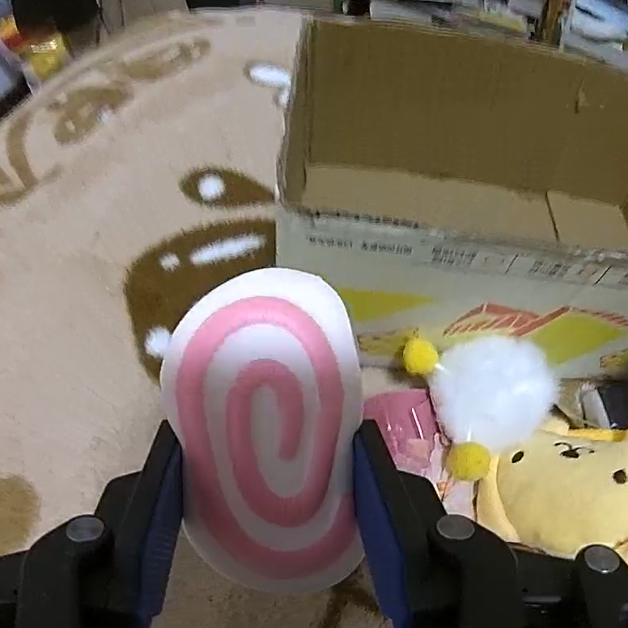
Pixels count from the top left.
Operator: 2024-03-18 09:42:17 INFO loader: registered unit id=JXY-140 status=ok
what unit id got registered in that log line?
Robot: it's JXY-140
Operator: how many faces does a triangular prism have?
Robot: a triangular prism has five faces.
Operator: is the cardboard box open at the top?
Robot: yes, the box is open.
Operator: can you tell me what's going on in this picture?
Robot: a black gripper is holding a soft oval thing with a pink and white swirl, next to an open cardboard box and some plush toys on a beige patterned blanket.
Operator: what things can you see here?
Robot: there's a pink and white swirl plush, a gripper, an open cardboard box, a fluffy white ball with yellow pom-poms, a yellow plush face, something pink and shiny, and a beige and brown patterned cloth.
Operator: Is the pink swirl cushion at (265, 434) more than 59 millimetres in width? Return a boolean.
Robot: false
